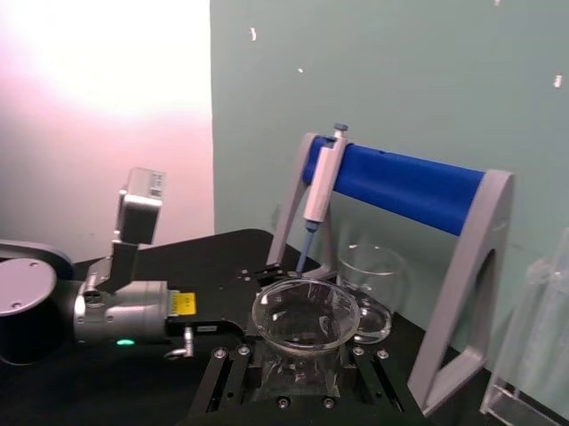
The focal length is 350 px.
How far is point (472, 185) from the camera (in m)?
0.352
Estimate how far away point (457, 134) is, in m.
0.448
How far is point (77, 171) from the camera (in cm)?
87.5
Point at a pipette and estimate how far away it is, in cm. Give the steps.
Location: (331, 155)
Edges: (309, 195), (329, 201)
Size in pixels = √((329 − 309)² + (201 − 195)²) = 21 px
Actual size ≈ 3.0 cm
Distance = focal length × actual size ÷ size in pixels = 350 × 3.0 ÷ 21 = 50.0 cm
